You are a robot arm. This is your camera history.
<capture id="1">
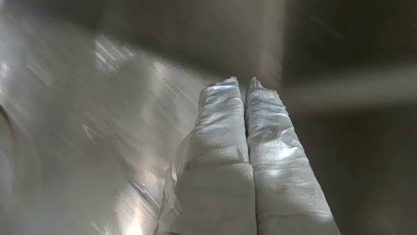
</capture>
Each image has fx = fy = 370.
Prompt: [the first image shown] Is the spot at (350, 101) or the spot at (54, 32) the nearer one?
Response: the spot at (54, 32)

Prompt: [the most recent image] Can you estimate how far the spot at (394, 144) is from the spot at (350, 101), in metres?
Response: around 0.043 metres

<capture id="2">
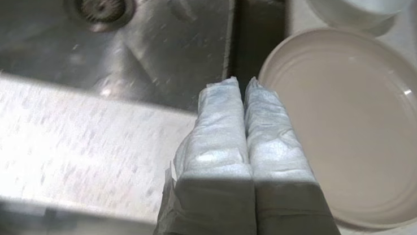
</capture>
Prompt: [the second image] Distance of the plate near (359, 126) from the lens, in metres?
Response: around 0.353 metres

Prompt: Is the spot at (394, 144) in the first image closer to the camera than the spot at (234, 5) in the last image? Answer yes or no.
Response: yes

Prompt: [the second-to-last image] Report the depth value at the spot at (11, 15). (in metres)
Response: around 0.212 metres

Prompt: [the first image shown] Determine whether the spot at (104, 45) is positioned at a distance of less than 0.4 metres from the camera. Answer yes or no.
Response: yes

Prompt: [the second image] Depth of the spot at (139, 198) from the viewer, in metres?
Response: around 0.289 metres

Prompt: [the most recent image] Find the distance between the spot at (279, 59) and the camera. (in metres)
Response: around 0.348 metres

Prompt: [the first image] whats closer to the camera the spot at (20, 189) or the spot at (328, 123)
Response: the spot at (20, 189)

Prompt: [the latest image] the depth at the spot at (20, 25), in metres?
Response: around 0.576 metres

